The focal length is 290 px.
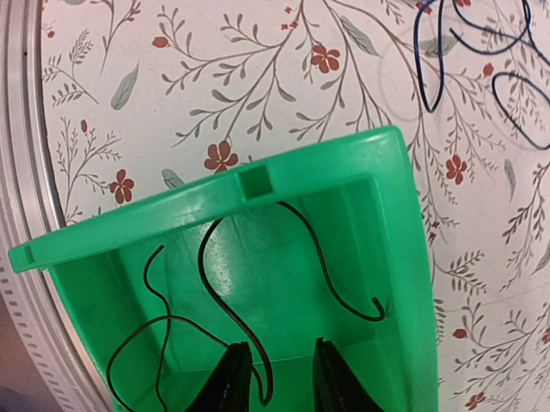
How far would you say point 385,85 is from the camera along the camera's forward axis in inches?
5.15

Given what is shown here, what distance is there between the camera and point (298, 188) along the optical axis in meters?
0.064

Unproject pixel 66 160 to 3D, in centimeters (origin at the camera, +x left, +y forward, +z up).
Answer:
(13.6, 15.5, 2.8)

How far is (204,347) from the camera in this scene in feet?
0.527

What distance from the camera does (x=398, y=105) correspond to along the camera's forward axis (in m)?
0.132

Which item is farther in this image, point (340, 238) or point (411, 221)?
point (340, 238)

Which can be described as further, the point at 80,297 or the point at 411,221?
the point at 80,297

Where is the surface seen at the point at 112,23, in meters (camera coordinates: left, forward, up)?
(0.102, 0.139, 0.113)

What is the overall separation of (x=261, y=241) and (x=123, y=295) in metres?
0.094

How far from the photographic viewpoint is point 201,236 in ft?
0.492

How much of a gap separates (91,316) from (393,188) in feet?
0.523

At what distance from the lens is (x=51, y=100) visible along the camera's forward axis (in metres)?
0.151

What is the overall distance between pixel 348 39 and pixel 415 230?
0.112 m

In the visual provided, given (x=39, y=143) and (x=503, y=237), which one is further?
(x=39, y=143)

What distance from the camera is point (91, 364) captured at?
18.0cm

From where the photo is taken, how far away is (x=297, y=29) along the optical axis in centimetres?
13.1

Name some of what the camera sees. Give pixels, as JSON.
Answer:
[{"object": "loose black cable", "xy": [207, 286]}, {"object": "green bin", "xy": [378, 257]}]

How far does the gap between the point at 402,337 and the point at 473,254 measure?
10.6cm
